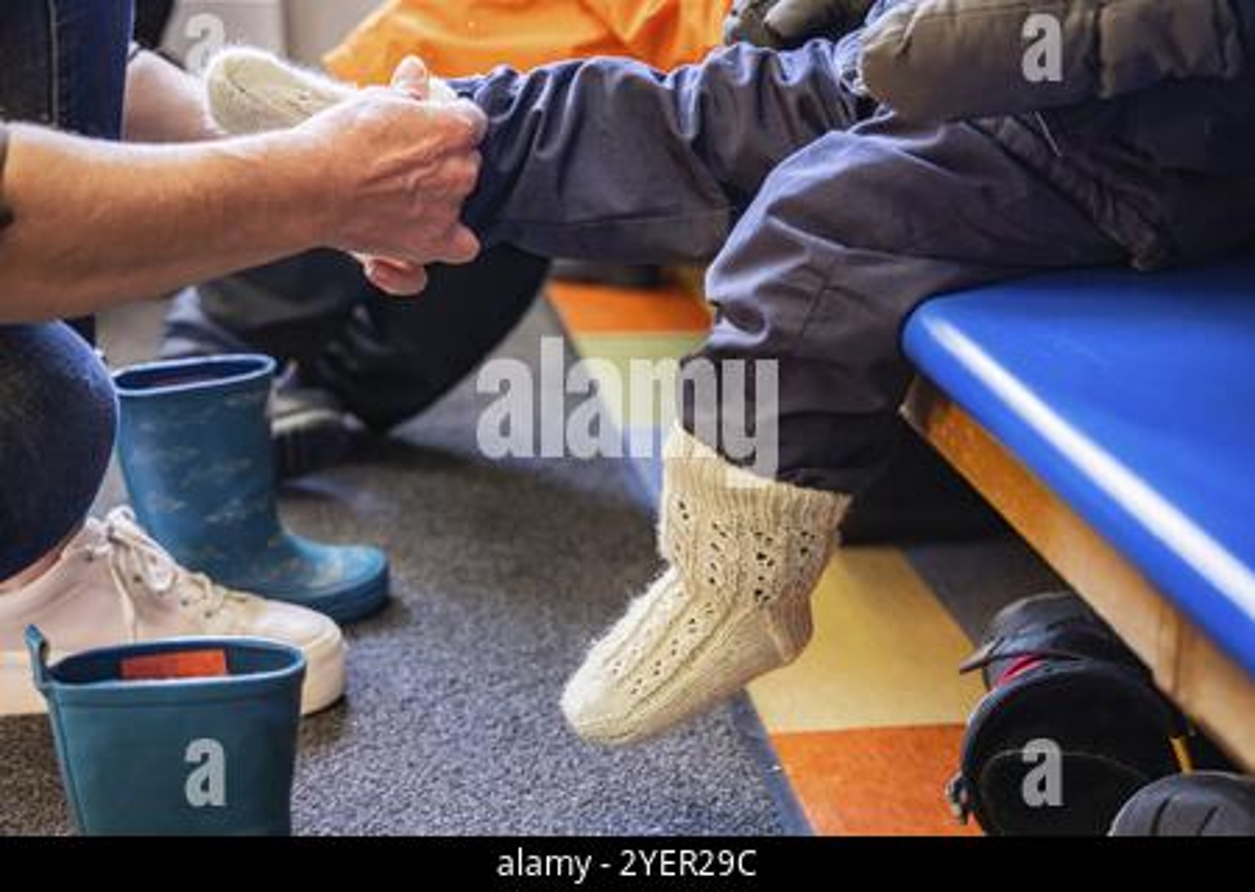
How far does the camera sit from the point at (458, 617)? I need it in feet. Leave out the unit.
Answer:
6.8
Less than 9 ft between the lens and the child's navy pants @ (773, 221)? Yes or no?
Answer:
yes
Quick one: depth of the point at (1016, 430)? I need it in feet. Leave out the unit.
Answer:
4.5
